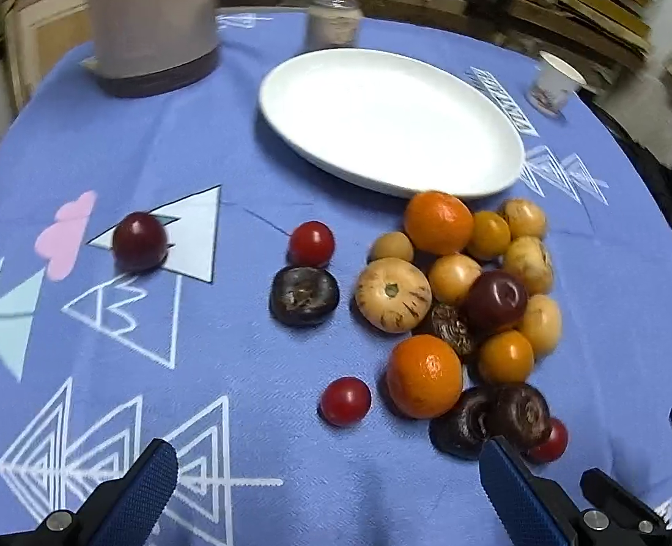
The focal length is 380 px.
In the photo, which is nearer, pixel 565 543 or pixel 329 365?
pixel 565 543

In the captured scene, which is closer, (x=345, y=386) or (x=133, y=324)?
(x=345, y=386)

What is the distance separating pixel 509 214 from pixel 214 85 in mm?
343

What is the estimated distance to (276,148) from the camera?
0.32m

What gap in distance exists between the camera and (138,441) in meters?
0.18

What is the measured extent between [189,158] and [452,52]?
1.577ft

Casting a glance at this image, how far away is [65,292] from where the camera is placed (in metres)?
0.22

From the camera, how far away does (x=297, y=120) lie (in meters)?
0.34

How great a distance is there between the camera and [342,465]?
0.622 feet

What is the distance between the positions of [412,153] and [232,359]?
0.25 meters

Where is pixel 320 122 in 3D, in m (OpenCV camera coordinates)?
(-0.015, -0.147, 0.346)

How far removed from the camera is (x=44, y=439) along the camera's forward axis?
165mm

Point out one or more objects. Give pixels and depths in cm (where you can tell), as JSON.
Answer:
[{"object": "paper cup", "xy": [553, 83], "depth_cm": 43.5}, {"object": "lone dark red plum", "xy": [139, 240], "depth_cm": 22.1}, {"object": "can", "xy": [333, 29], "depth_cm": 37.9}, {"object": "tall beige thermos jug", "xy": [147, 3]}, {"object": "empty white oval plate", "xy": [389, 123], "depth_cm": 36.5}]

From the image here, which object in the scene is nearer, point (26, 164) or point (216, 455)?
point (216, 455)

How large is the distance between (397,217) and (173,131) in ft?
0.75

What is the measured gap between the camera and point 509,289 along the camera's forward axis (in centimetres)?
20.9

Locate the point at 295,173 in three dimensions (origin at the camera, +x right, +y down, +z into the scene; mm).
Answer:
(-33, -83, 307)

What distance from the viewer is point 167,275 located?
24.2 cm
